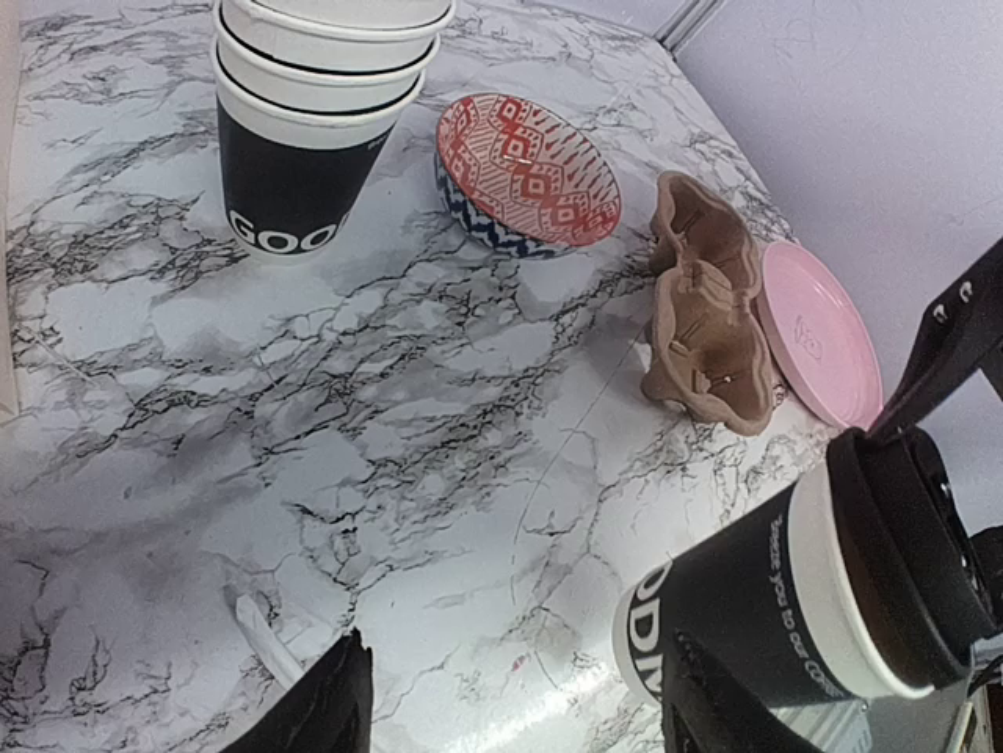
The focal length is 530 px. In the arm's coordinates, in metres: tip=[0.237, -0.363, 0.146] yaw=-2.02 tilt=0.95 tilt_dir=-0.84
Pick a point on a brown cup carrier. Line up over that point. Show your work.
Brown cup carrier: pixel (712, 367)
Spot straight below the gripper: (367, 632)
Gap right in the picture ≈ 0.222 m
Gap up in the picture ≈ 0.167 m
Picture right, in the arm's axes = (cos(yaw), sin(yaw)) = (cos(-2.02), sin(-2.02)) = (-0.434, -0.901)
Picture up, in the arm's axes = (-sin(yaw), cos(yaw)) = (0.901, -0.434)
Move = gap right × picture right + gap up × picture up = 0.222 × (-0.434, -0.901) + 0.167 × (0.901, -0.434) = (0.054, -0.273) m
Target = tip + move = (0.237, -0.363) + (0.054, -0.273) = (0.291, -0.636) m
Distance to move = √(0.054² + (-0.273)²) = 0.278 m
Already lined up (within 0.02 m)? 0.278 ≥ 0.02, so no
